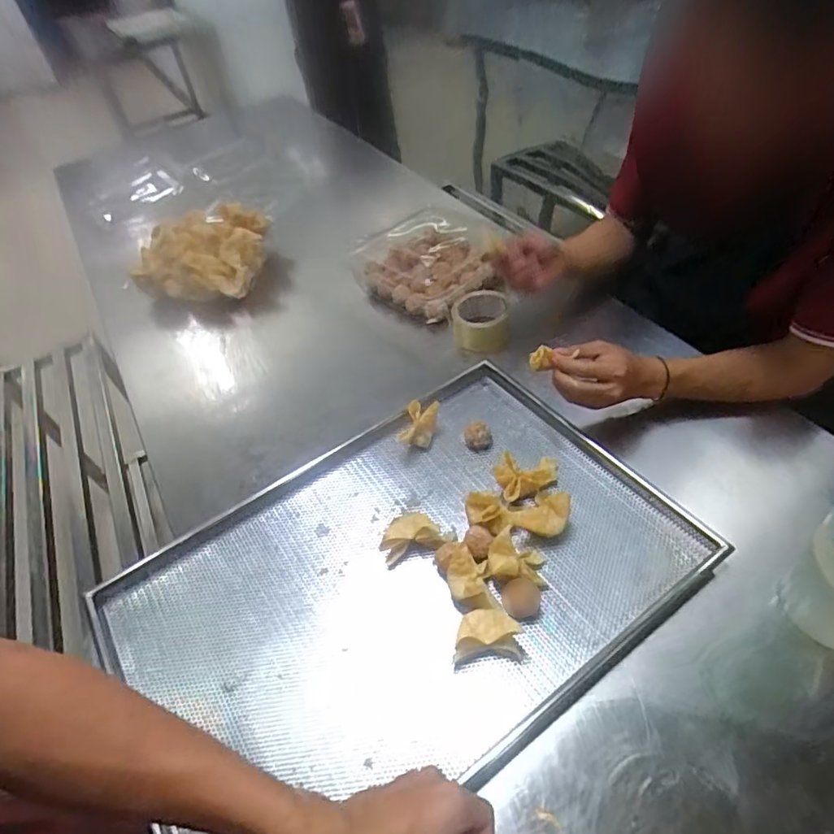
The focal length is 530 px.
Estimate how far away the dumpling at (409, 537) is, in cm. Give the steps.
Edge pixels: (379, 548), (438, 526)
Actual span ≈ 7.4 cm
Span in the image = sqrt((438 - 379)^2 + (548 - 526)^2) = 63 px
Distance = focal length * actual span / span in the image = 530 * 7.4 / 63 = 62.3 cm
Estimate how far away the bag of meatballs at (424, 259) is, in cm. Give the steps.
Edge pixels: (354, 267), (493, 267)
Actual span ≈ 25.2 cm
Span in the image = 493 - 354 = 139 px
Distance = focal length * actual span / span in the image = 530 * 25.2 / 139 = 96.1 cm
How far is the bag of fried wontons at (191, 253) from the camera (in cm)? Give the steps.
Edge pixels: (140, 252), (266, 252)
Actual span ≈ 25.8 cm
Span in the image = 266 - 140 = 126 px
Distance = focal length * actual span / span in the image = 530 * 25.8 / 126 = 108.5 cm
